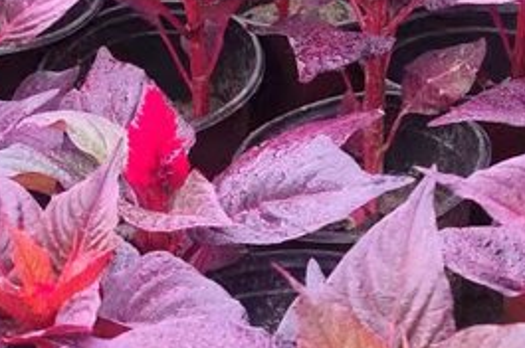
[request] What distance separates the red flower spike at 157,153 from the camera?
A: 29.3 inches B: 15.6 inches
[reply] A: 29.3 inches
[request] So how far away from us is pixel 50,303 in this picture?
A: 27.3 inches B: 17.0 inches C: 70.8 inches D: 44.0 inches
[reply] A: 27.3 inches
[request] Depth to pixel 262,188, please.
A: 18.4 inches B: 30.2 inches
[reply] B: 30.2 inches
